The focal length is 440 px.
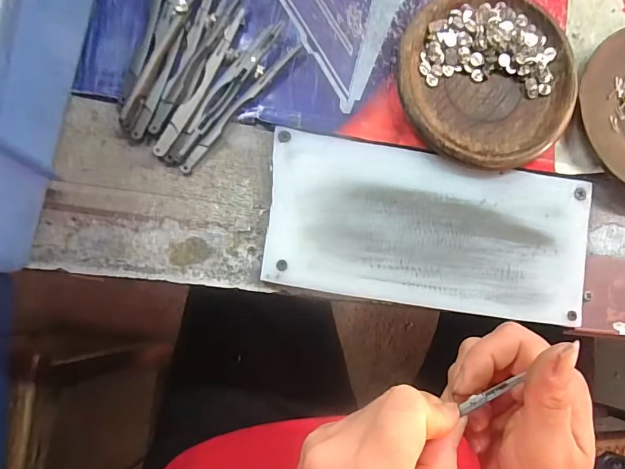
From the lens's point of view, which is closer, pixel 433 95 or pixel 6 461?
pixel 433 95

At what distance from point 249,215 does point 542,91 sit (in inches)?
7.88

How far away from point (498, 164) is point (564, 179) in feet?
0.162

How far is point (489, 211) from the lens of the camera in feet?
0.860

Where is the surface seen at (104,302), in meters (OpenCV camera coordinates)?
(-0.388, 0.137, 0.906)

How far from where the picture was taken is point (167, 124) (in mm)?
275

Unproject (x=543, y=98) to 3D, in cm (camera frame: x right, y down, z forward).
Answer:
(14.9, -8.6, 27.4)

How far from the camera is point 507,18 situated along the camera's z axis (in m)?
0.280

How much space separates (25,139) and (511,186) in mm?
259

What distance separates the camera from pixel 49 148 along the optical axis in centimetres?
26.7

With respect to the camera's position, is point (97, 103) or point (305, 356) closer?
point (97, 103)

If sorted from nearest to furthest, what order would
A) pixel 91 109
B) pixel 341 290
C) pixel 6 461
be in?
pixel 341 290 → pixel 91 109 → pixel 6 461

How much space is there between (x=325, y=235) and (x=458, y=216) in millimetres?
82

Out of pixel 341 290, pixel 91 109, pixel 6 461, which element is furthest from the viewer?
pixel 6 461

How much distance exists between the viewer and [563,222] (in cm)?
25.8

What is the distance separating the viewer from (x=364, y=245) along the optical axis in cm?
25.8

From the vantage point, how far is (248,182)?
27.8 cm

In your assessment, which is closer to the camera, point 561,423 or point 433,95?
point 561,423

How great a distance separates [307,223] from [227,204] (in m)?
0.049

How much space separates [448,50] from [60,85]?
220 millimetres

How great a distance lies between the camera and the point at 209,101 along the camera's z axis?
11.07 inches

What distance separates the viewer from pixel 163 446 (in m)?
0.403

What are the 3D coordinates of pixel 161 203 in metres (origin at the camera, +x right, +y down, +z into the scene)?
(-0.084, -0.016, 0.277)
